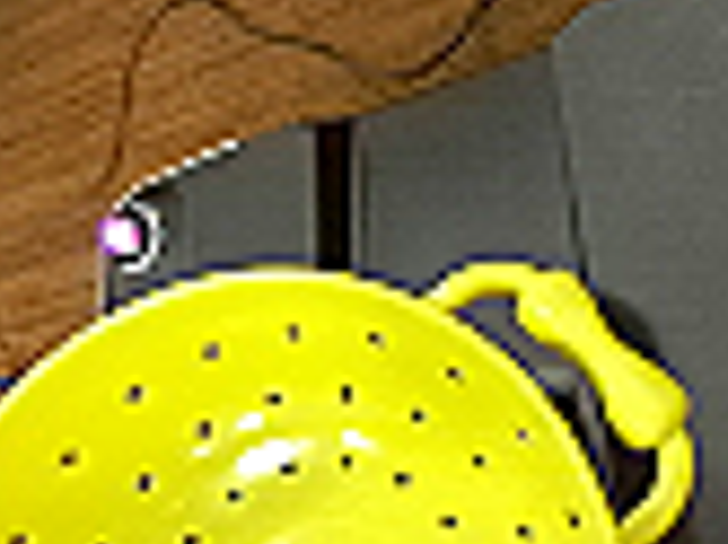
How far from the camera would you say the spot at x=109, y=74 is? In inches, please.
41.6 in
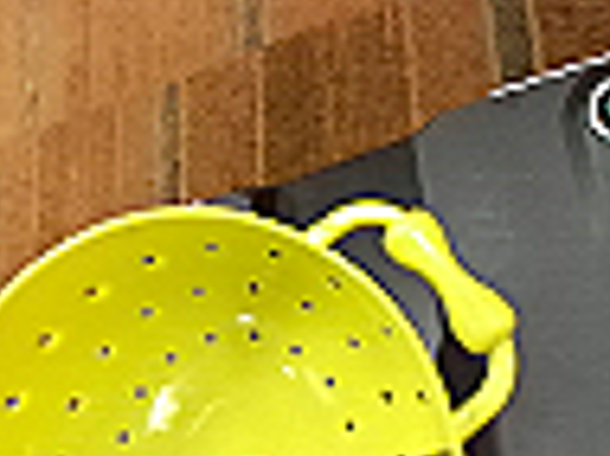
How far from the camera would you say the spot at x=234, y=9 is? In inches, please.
40.6 in
